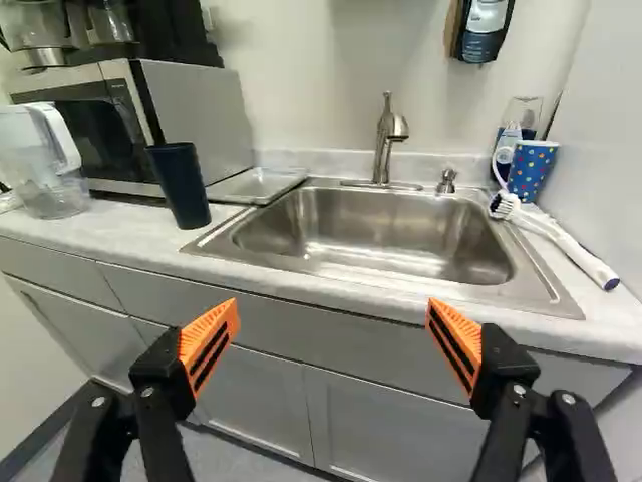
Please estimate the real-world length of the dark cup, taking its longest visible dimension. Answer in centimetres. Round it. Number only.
17
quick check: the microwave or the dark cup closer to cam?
dark cup
